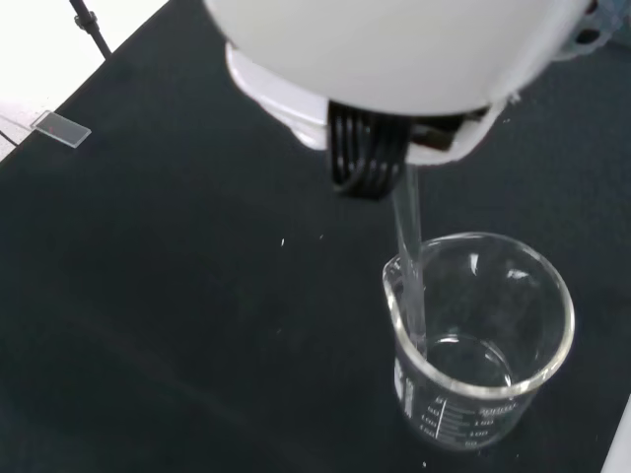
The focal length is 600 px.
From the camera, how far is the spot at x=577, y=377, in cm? Around 30.8 centimetres.
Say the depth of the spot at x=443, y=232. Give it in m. Approximately 0.363 metres.
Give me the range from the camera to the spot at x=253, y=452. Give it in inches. I'd say 12.0 inches.
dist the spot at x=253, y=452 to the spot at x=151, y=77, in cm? It's about 29.7 centimetres.
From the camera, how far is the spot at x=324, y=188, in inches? Estimated at 15.4 inches.
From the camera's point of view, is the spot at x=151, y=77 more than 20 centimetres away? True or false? true
